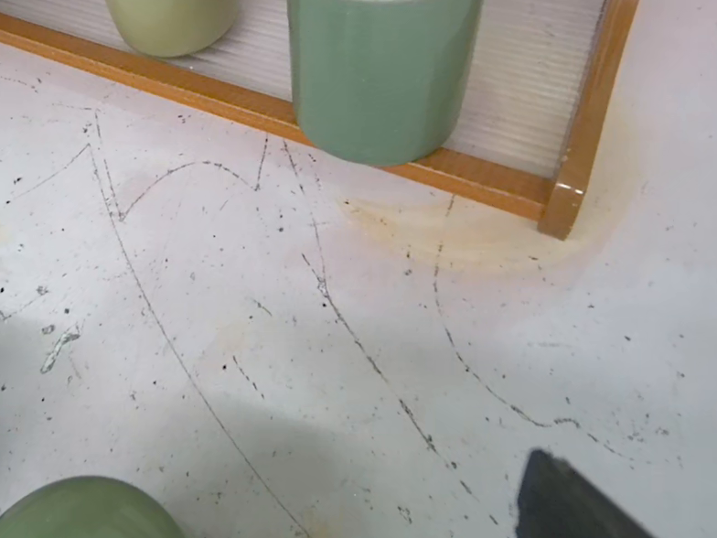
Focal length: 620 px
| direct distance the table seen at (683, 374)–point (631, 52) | 159 millimeters |
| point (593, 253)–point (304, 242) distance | 122 millimeters |
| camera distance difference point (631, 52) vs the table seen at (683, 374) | 72 millimeters |
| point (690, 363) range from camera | 274 millimeters |
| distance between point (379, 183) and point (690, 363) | 135 millimeters |
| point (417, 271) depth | 290 millimeters |
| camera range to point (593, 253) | 294 millimeters |
